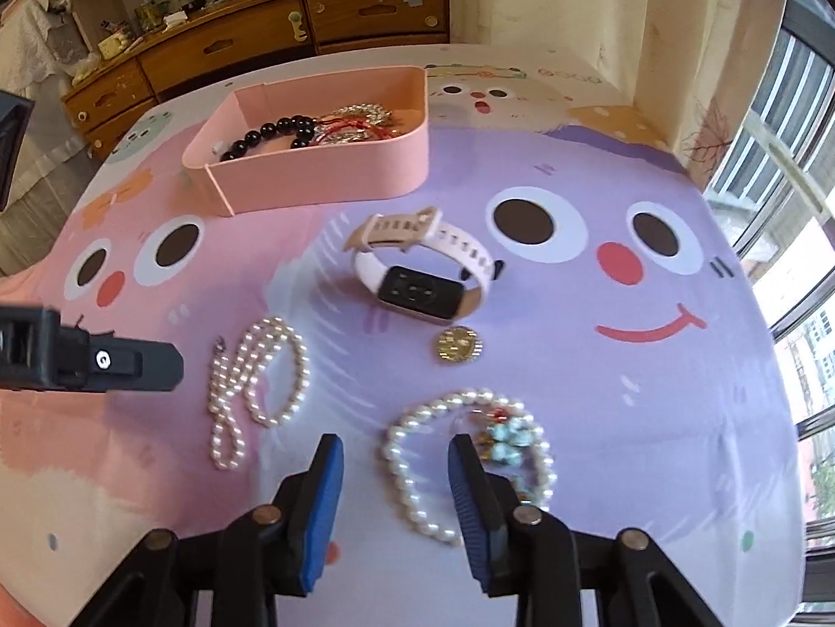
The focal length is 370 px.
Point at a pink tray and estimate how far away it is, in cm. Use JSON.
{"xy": [334, 173], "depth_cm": 21.1}
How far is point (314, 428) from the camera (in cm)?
17.1
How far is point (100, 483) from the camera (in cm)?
16.5
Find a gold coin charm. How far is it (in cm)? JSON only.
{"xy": [458, 344], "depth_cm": 17.7}
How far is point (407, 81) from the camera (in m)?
0.254
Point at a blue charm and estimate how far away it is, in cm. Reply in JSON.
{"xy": [508, 454], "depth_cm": 15.2}
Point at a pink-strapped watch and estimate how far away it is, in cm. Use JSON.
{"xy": [424, 276], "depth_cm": 19.1}
